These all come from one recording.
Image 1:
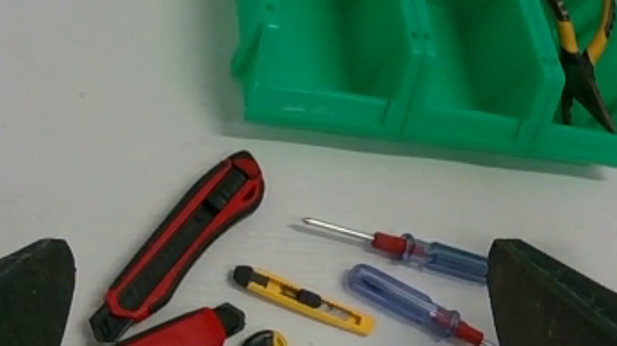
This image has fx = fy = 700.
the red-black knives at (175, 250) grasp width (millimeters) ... 30
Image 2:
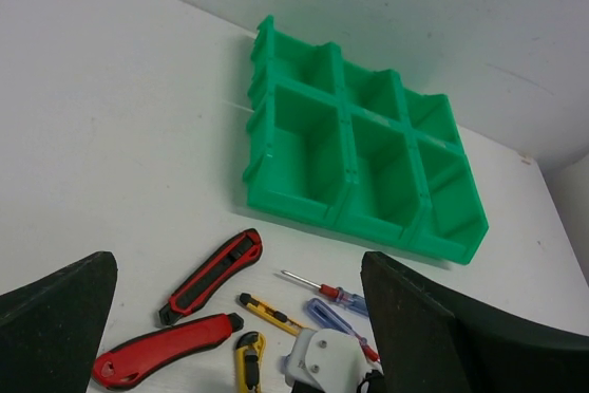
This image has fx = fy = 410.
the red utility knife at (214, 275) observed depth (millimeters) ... 441
